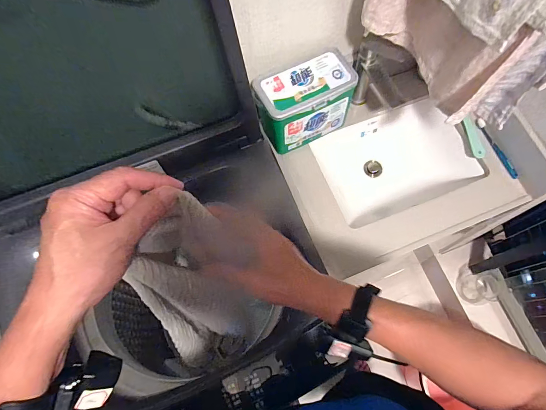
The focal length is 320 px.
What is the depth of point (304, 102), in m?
0.72
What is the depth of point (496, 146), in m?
0.86
